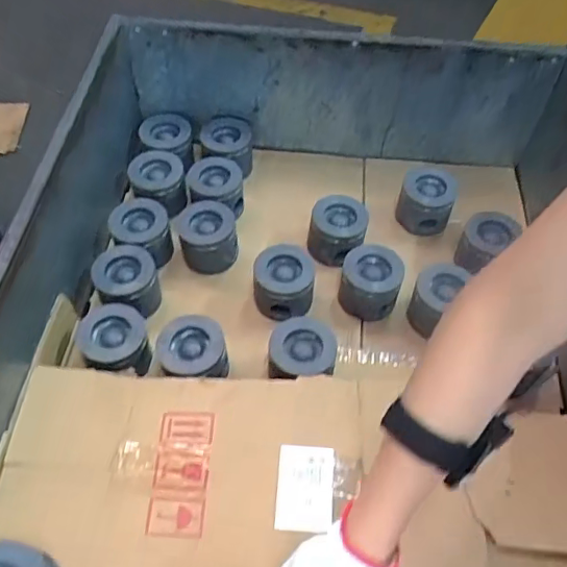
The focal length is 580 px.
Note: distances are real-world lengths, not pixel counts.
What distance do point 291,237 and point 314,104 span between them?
0.251m

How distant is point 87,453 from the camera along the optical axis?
2.205 ft

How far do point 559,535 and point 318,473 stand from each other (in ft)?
0.864

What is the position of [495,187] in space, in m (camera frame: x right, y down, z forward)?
(0.422, -0.192, 1.163)

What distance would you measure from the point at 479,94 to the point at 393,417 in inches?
28.70

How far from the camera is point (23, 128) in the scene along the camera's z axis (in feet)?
6.000

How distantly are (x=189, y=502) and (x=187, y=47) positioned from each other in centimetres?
69.9

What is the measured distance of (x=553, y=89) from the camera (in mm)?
978

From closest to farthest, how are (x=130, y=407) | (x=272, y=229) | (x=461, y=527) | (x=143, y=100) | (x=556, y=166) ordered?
(x=461, y=527), (x=130, y=407), (x=556, y=166), (x=143, y=100), (x=272, y=229)

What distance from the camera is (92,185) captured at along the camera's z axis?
998mm

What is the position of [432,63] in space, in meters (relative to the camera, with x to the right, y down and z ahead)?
(0.266, -0.394, 1.044)

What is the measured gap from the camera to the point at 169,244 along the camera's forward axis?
93.9 centimetres

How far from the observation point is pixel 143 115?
1027mm

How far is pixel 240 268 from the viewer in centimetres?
103.8

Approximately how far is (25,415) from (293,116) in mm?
691

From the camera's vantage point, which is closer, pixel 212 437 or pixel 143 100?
pixel 212 437

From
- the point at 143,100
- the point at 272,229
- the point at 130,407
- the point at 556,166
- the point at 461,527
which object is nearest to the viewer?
the point at 461,527

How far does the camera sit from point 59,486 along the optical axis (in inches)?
25.51

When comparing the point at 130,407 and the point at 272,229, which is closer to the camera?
the point at 130,407

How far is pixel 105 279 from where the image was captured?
33.19 inches

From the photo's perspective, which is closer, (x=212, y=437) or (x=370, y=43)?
(x=212, y=437)

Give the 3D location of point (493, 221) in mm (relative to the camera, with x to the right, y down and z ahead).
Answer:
(333, -98, 926)

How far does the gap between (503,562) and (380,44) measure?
2.566 ft
